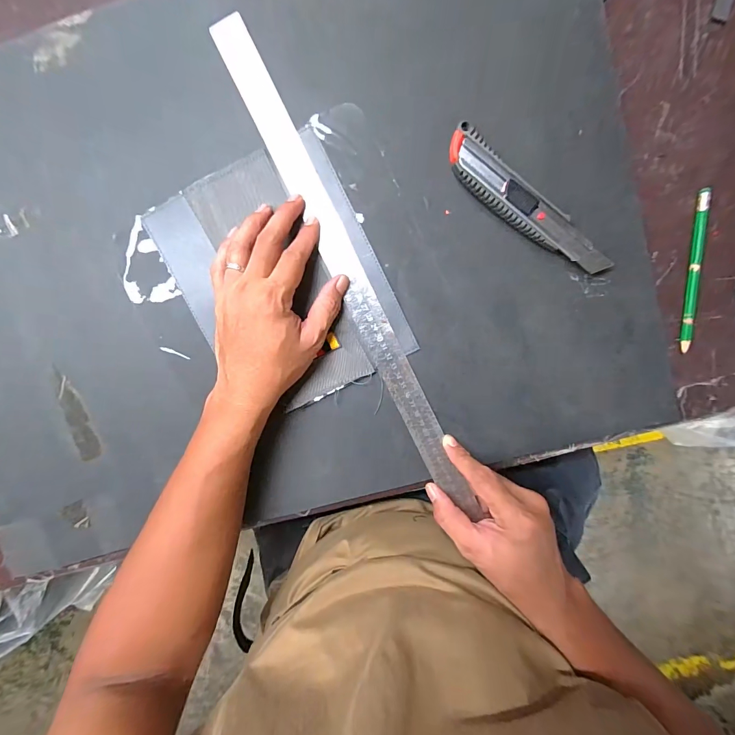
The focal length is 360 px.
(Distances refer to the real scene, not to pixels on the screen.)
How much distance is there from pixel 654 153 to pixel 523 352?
0.659 ft

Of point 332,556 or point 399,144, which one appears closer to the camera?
point 399,144

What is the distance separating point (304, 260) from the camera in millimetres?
304

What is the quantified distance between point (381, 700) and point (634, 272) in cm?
37.6

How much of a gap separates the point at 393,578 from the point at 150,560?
197 mm

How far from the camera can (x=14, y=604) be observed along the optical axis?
0.785 meters

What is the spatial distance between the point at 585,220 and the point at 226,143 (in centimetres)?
32.5

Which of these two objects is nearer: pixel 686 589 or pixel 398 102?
pixel 398 102

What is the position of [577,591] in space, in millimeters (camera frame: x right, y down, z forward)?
(179, 190, 309)

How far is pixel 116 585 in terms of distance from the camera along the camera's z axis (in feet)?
0.950

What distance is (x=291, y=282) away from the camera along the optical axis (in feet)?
0.963

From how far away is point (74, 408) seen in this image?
355 millimetres

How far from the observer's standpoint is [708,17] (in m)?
0.301

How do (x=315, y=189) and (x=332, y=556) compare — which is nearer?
(x=315, y=189)

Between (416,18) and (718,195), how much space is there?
11.81 inches

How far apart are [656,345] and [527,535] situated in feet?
0.684

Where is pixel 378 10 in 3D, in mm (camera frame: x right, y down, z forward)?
(10, -305, 311)

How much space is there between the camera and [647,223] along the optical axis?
0.318 meters

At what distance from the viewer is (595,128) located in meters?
0.310

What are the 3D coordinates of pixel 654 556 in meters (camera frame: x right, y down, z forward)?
(0.926, 0.610, 1.170)

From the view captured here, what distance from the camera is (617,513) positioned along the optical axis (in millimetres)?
1181
